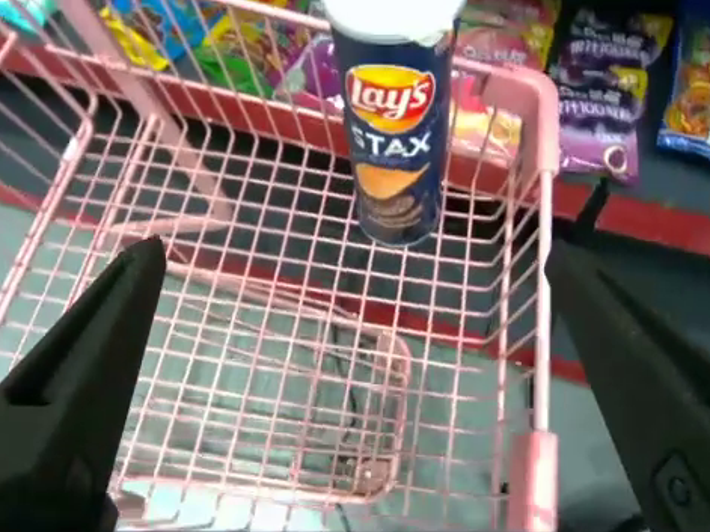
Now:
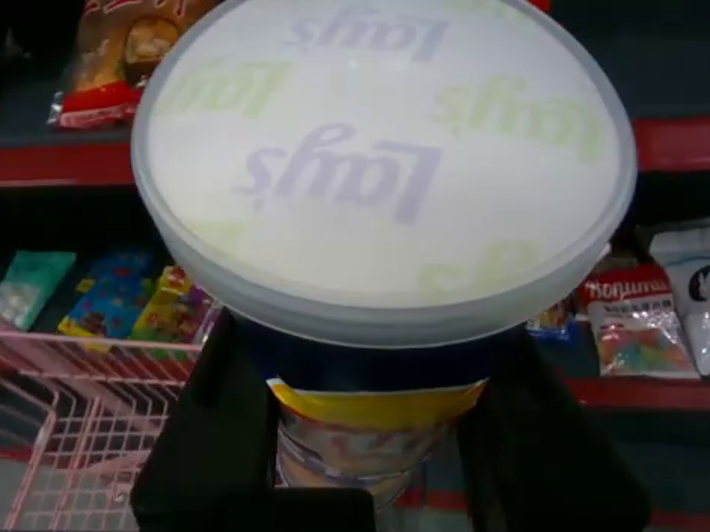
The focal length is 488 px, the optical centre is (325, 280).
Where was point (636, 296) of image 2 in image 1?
out of view
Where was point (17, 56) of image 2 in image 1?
out of view
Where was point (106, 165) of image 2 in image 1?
out of view
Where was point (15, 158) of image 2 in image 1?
out of view
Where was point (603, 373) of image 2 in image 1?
out of view
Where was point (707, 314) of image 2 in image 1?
out of view
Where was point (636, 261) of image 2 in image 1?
out of view
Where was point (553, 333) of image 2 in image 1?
out of view
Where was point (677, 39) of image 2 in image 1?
out of view
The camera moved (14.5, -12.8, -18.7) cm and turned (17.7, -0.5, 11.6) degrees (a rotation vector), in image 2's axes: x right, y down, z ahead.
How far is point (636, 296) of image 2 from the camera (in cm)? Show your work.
In image 1: out of view, so can't triangulate
Depth by eye ≈ 71.0 cm
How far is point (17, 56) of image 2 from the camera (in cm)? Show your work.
In image 1: out of view, so can't triangulate
Depth by eye ≈ 66.2 cm
